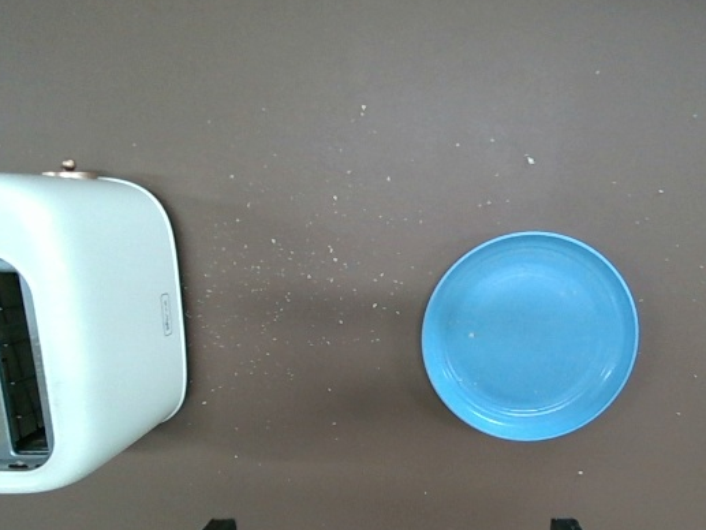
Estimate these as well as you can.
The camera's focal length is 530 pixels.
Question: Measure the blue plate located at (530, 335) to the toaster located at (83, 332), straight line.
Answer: 0.36 m

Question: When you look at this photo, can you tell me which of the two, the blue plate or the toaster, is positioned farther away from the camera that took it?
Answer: the blue plate

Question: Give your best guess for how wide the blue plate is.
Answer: 0.20 m

